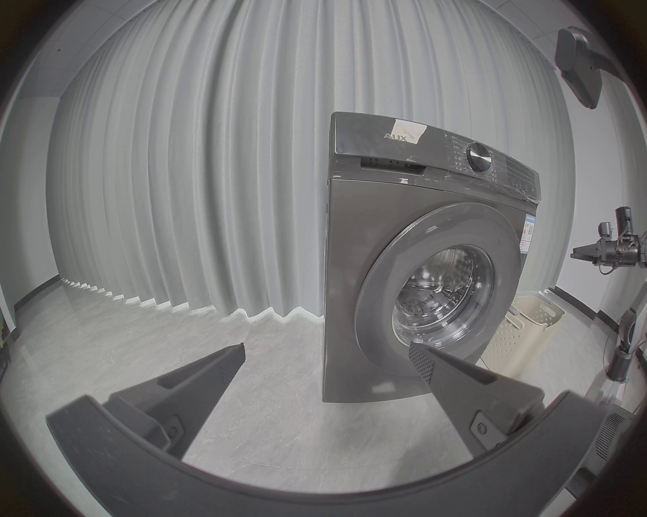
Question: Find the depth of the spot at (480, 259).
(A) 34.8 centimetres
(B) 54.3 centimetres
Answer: A

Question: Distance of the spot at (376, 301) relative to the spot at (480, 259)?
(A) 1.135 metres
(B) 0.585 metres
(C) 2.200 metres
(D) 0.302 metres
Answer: D

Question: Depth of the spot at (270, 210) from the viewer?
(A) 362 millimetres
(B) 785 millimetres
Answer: B

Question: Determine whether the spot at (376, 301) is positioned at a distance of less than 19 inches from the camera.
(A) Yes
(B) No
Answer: A

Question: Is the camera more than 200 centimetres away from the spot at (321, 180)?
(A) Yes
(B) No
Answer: B

